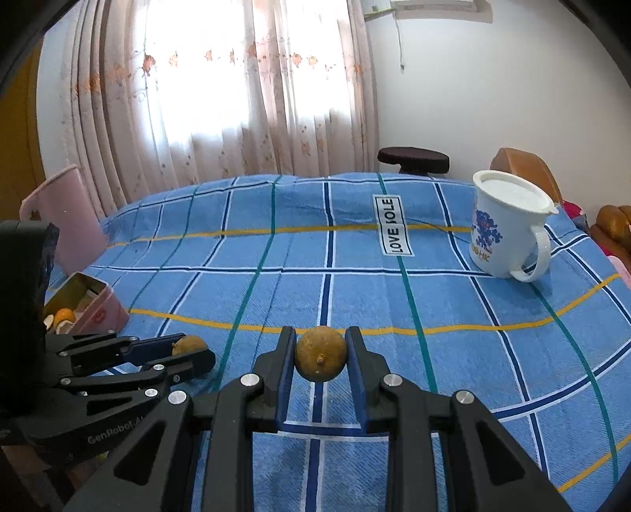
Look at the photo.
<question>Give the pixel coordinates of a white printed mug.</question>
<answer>505,228</answer>
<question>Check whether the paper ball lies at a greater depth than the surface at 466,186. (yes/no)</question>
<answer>Not in this picture.</answer>
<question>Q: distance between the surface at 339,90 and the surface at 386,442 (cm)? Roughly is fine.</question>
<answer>212</answer>
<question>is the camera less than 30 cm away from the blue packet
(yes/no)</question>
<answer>Not in the image.</answer>
